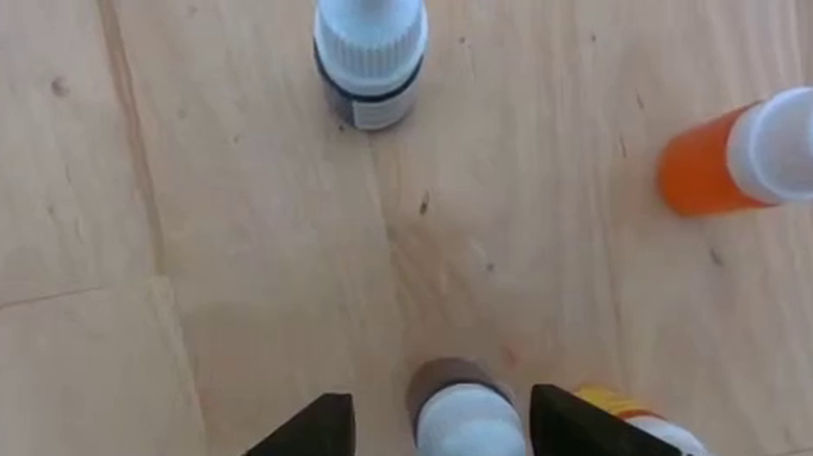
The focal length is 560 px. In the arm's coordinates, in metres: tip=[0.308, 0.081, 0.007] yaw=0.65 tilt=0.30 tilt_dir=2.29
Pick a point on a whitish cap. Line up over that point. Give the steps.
Whitish cap: pixel (469, 444)
Spot straight below the gripper: (443, 404)
Gap right in the picture ≈ 0.002 m
Gap up in the picture ≈ -0.002 m
Picture right, in the arm's axes = (cos(yaw), sin(yaw)) = (cos(0.65), sin(0.65)) = (0.796, 0.605)
Picture up, in the arm's axes = (-sin(yaw), cos(yaw)) = (-0.605, 0.796)
Move = gap right * picture right + gap up * picture up = 0.002 * (0.796, 0.605) + (-0.002) * (-0.605, 0.796) = (0.003, 0.000) m
Goal = tip + move = (0.308, 0.081) + (0.003, 0.000) = (0.311, 0.081) m
Length of the move = sqrt(0.003^2 + 0.000^2) = 0.003 m
Lined up to begin with (within 0.02 m)? 0.003 < 0.02, so yes
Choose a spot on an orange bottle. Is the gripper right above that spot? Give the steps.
Orange bottle: pixel (775, 150)
Spot straight below the gripper: (443, 404)
Gap right in the picture ≈ 0.048 m
Gap up in the picture ≈ 0.045 m
Picture right, in the arm's axes = (cos(yaw), sin(yaw)) = (cos(0.65), sin(0.65)) = (0.796, 0.605)
Picture up, in the arm's axes = (-sin(yaw), cos(yaw)) = (-0.605, 0.796)
Move = gap right * picture right + gap up * picture up = 0.048 * (0.796, 0.605) + 0.045 * (-0.605, 0.796) = (0.011, 0.065) m
Goal = tip + move = (0.308, 0.081) + (0.011, 0.065) = (0.319, 0.146) m
Length of the move = sqrt(0.011^2 + 0.065^2) = 0.066 m
Lined up (within 0.02 m)? 0.066 >= 0.02, so no
